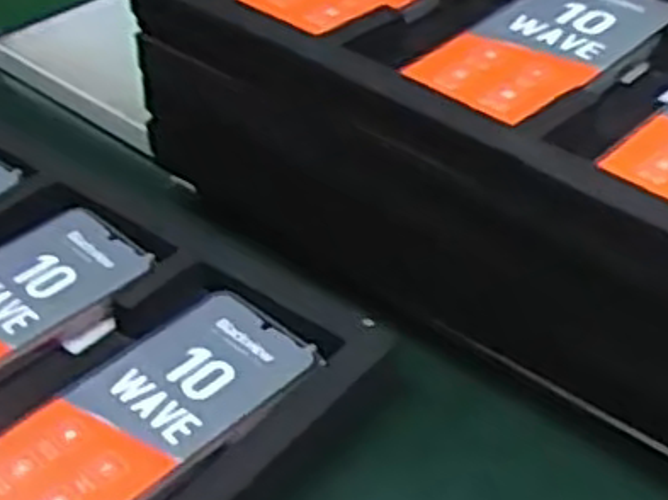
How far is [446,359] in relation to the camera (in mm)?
572

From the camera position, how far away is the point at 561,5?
58.2 centimetres

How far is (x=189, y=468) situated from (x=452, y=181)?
0.571 feet

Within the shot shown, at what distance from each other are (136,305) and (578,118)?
243 mm

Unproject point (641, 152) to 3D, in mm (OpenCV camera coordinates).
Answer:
(137, -43, 479)

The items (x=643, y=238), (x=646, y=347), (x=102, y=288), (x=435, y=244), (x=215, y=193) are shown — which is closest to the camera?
(x=643, y=238)

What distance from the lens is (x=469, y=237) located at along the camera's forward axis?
1.663 feet

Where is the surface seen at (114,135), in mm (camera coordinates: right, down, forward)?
(-142, -74, 715)

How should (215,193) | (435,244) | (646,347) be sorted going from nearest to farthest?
(646,347), (435,244), (215,193)

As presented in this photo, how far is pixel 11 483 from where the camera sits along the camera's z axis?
0.49 m

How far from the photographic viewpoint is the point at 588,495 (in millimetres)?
505

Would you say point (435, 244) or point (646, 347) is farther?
point (435, 244)

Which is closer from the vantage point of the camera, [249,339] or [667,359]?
[667,359]

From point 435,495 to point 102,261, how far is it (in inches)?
8.73

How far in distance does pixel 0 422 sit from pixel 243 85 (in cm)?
20.0

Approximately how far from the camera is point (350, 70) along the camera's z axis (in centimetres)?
50.9

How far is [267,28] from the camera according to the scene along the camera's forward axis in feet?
1.77

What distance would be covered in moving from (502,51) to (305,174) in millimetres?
119

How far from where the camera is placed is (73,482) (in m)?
0.48

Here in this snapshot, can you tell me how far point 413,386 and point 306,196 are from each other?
0.380ft

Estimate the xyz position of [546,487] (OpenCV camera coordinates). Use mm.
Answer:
(100, 112, 511)

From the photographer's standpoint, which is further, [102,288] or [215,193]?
[215,193]

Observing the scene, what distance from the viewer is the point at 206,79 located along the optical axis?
0.58m
